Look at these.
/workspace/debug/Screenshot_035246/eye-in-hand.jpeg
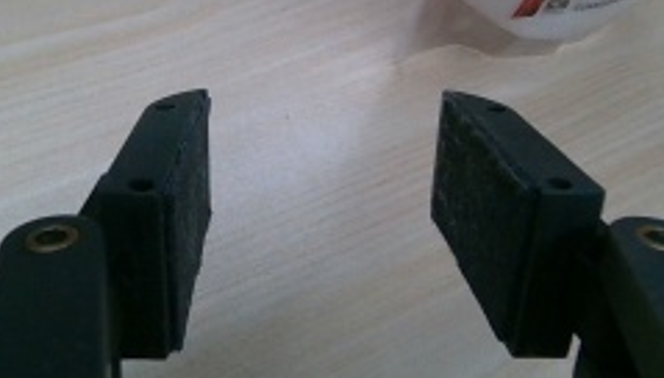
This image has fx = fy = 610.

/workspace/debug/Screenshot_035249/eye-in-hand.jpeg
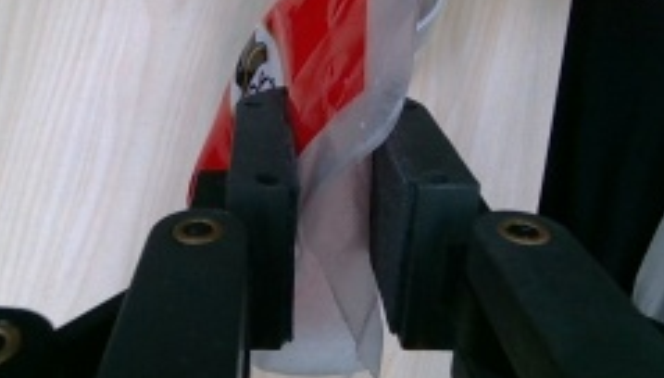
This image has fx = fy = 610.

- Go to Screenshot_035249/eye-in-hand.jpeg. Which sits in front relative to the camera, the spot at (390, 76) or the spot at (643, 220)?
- the spot at (390, 76)
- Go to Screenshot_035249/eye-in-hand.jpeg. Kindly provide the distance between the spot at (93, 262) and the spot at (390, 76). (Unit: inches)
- about 12.0 in
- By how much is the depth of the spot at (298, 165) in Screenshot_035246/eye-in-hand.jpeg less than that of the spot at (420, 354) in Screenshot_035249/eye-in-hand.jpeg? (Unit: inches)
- 7.9 in
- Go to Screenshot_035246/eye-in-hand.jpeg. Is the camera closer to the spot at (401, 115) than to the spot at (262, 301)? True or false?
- false
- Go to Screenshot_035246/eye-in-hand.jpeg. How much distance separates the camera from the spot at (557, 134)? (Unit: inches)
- about 6.9 in
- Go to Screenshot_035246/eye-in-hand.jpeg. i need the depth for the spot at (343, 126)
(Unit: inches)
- about 6.3 in
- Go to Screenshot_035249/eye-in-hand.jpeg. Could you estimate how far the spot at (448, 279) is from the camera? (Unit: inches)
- about 3.5 in
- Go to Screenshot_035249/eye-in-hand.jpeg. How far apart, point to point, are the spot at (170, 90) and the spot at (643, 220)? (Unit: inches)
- about 13.1 in
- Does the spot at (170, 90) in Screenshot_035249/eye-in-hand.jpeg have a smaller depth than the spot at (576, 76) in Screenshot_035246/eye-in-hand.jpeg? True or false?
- false
